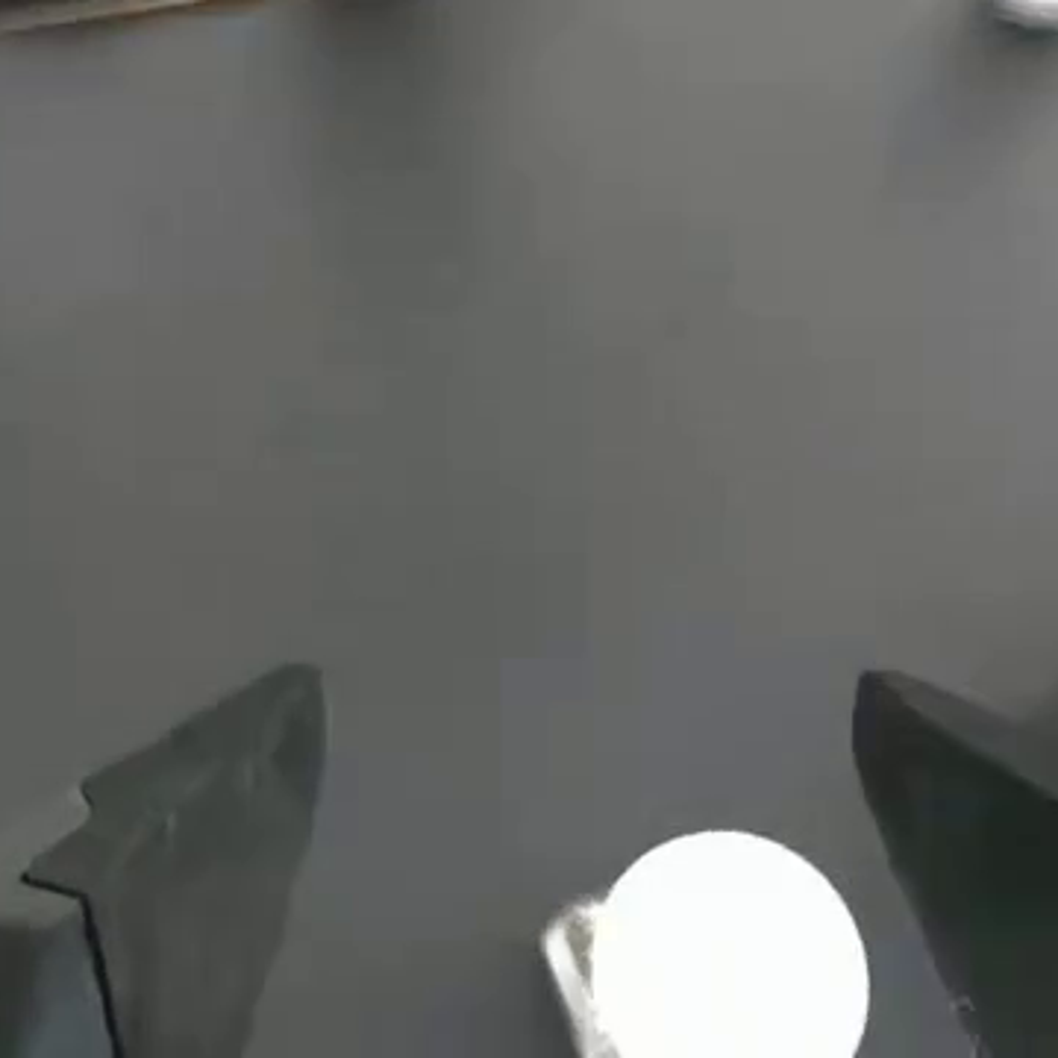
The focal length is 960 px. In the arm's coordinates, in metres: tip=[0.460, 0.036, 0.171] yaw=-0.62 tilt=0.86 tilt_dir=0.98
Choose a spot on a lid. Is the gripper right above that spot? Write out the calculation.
Lid: pixel (739, 941)
Where the gripper would land: (565, 907)
Offset right in the picture ≈ 0.026 m
Offset up in the picture ≈ -0.019 m
Picture right, in the arm's axes = (cos(yaw), sin(yaw)) = (cos(-0.62), sin(-0.62)) = (0.814, -0.581)
Picture up, in the arm's axes = (-sin(yaw), cos(yaw)) = (0.581, 0.814)
Move = offset right × picture right + offset up × picture up = 0.026 × (0.814, -0.581) + (-0.019) × (0.581, 0.814) = (0.010, -0.031) m
Goal = tip + move = (0.460, 0.036) + (0.010, -0.031) = (0.470, 0.005) m
Length of the move = √(0.010² + (-0.031)²) = 0.033 m
Lined up (within 0.02 m)? 0.033 ≥ 0.02, so no
